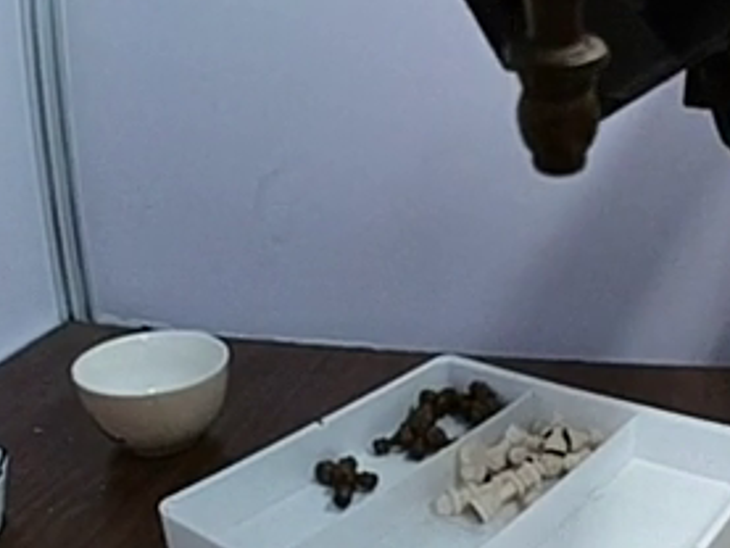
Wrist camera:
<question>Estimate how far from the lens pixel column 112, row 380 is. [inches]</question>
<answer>25.7 inches</answer>
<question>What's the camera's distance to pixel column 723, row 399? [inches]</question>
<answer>25.5 inches</answer>
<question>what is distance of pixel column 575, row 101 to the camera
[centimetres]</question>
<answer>12.3 centimetres</answer>
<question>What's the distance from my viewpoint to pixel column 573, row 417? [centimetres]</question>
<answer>58.8 centimetres</answer>
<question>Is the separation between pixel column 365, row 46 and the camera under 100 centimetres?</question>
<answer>yes</answer>
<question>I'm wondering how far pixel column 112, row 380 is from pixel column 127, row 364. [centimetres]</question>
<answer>2.2 centimetres</answer>
